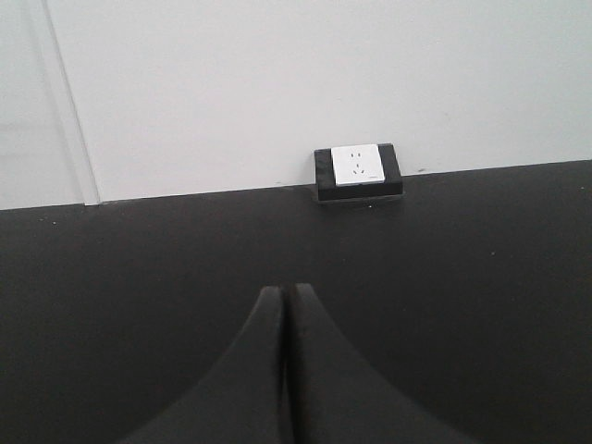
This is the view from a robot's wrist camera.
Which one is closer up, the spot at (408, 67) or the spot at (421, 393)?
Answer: The spot at (421, 393)
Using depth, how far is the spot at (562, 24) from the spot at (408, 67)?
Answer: Approximately 256 mm
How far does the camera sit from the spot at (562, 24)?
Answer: Approximately 760 mm
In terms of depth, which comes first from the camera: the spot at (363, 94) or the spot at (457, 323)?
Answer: The spot at (457, 323)
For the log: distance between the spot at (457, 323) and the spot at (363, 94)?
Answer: Approximately 462 mm
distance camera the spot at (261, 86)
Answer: Approximately 799 mm
